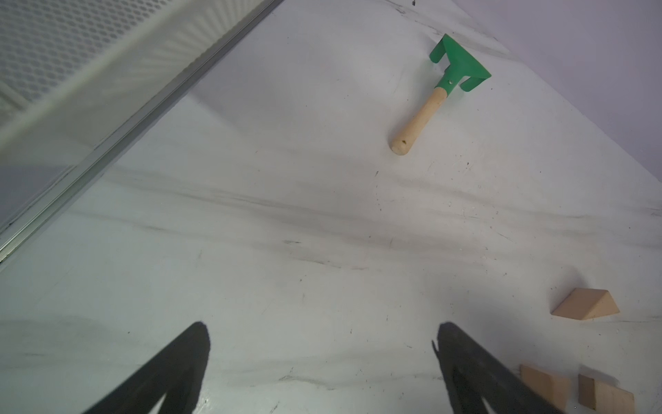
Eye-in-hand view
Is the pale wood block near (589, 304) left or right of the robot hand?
Right
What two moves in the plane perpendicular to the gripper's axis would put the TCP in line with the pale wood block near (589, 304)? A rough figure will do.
Right: 12 inches / down: 5 inches
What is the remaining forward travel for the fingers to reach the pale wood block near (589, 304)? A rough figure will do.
5 inches
